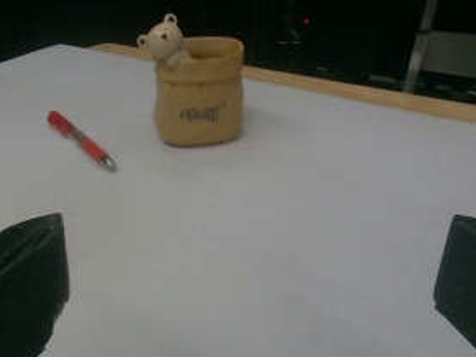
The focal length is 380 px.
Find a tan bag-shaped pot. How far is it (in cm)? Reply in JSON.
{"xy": [198, 106], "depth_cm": 31.4}
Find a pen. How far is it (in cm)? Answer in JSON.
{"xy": [57, 122], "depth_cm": 38.0}
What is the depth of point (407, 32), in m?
1.53
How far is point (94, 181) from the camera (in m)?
0.31
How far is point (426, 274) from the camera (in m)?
0.21
